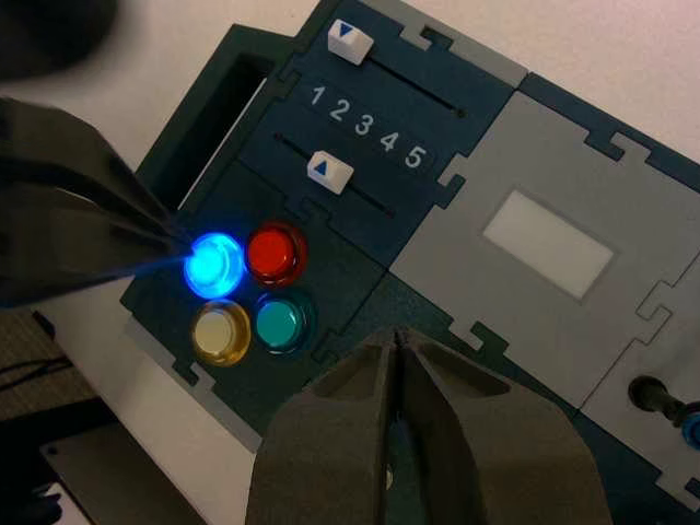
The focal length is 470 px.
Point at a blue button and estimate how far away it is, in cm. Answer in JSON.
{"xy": [212, 264], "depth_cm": 22.6}
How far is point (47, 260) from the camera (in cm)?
12.7
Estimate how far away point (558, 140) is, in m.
0.197
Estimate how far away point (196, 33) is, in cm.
35.7
